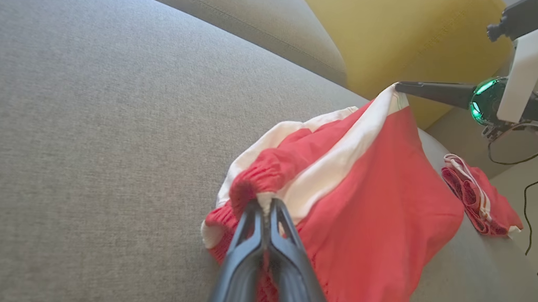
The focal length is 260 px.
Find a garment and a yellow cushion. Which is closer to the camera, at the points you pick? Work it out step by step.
Garment: pixel (492, 214), depth ≈ 40.1 cm
Yellow cushion: pixel (405, 29), depth ≈ 65.0 cm
Comparison: 40.1 < 65.0
Closer to the camera: garment
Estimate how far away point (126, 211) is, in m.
0.138
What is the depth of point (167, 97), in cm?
20.2
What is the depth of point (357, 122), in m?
0.231
